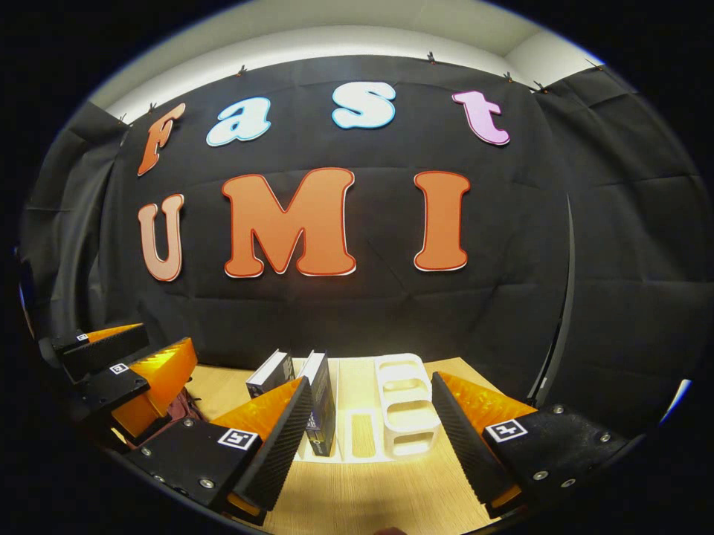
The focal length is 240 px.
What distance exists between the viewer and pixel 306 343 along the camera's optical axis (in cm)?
63.3

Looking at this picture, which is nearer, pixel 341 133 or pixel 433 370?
pixel 341 133

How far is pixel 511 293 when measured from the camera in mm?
624

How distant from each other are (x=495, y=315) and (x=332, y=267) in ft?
1.730

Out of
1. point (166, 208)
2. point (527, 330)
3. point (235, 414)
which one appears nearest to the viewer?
point (235, 414)

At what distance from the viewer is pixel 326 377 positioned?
39.8cm

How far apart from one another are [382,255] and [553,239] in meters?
0.609

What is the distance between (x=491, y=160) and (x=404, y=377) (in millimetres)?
684

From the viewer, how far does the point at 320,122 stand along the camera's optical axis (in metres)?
0.517

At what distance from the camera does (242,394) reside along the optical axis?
0.538m

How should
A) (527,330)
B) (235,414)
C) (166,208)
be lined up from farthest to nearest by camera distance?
(527,330)
(166,208)
(235,414)

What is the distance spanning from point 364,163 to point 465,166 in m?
0.278

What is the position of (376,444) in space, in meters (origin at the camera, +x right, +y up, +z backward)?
(0.037, -0.404, -0.347)

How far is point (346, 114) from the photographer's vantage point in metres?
0.518

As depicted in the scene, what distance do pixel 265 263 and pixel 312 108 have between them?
504 millimetres

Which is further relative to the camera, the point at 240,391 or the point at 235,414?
the point at 240,391

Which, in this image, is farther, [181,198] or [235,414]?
[181,198]

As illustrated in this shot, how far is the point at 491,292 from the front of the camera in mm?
620

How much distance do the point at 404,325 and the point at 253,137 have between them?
2.402 ft

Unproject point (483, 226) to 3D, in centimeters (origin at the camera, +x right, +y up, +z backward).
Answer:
(34.3, 13.0, -56.8)

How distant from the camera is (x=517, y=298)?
626mm

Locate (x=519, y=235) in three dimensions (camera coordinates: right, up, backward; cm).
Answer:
(48.7, 11.5, -58.5)

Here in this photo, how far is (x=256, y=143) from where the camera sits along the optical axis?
0.513 m
